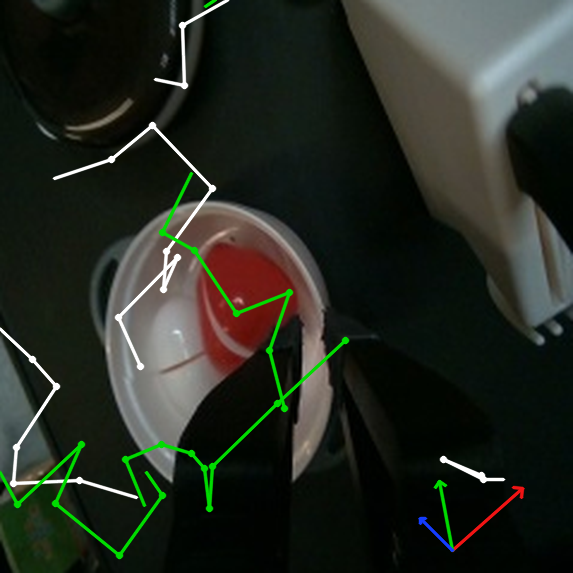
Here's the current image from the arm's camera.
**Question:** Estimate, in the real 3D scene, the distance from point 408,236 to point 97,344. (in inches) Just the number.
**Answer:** 7.5

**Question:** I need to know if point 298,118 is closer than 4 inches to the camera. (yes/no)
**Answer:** no

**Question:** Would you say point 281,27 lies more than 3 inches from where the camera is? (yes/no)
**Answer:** yes

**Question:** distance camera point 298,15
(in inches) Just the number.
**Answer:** 7.2

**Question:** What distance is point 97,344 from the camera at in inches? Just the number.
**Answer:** 9.2

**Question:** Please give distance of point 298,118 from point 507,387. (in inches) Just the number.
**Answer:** 5.7

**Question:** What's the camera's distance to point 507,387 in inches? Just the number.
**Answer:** 7.2

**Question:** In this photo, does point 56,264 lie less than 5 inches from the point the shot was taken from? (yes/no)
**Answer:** no

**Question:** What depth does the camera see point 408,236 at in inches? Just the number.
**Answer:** 7.2

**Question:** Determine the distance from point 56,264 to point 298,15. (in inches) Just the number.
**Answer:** 7.1

